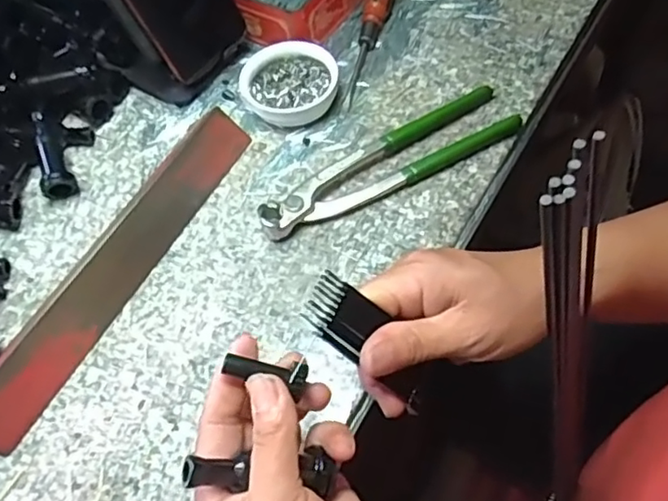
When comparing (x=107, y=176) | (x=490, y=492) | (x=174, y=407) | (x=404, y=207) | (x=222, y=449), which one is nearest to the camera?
(x=222, y=449)

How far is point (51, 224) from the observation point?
0.450m

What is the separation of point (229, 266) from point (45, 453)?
153 mm

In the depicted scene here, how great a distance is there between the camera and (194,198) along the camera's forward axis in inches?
17.44

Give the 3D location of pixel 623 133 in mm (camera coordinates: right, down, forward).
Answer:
(450, -181, 935)

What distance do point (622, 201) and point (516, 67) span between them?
0.612 meters

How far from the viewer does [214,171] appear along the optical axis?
45.2 cm

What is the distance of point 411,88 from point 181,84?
0.182m

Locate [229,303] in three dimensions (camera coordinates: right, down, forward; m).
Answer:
(-0.067, 0.034, 0.400)

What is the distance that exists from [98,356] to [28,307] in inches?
2.63

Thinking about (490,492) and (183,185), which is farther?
(490,492)

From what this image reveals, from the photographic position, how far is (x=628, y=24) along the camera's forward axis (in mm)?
1076

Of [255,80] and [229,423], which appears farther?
[255,80]

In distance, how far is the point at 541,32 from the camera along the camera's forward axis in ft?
1.657

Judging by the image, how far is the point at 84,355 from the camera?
391mm

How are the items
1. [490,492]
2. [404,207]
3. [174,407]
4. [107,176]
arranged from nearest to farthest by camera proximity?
[174,407] < [404,207] < [107,176] < [490,492]

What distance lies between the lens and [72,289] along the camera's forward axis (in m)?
0.392

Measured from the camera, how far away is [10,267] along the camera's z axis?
432mm

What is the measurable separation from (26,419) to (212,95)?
0.890 feet

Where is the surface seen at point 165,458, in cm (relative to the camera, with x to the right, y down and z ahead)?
(-9.5, 11.8, 35.2)

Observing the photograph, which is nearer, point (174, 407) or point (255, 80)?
point (174, 407)

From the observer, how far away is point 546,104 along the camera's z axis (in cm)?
47.0

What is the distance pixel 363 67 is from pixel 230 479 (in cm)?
34.9
